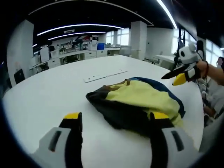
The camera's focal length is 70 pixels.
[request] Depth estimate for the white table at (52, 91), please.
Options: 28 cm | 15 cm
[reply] 28 cm
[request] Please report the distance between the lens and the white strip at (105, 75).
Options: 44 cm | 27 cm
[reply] 44 cm
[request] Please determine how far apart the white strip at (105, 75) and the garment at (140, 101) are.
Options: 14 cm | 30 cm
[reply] 30 cm
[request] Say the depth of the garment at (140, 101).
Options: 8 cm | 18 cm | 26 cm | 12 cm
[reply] 18 cm
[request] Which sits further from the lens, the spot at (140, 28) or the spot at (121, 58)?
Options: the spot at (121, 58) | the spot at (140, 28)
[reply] the spot at (140, 28)
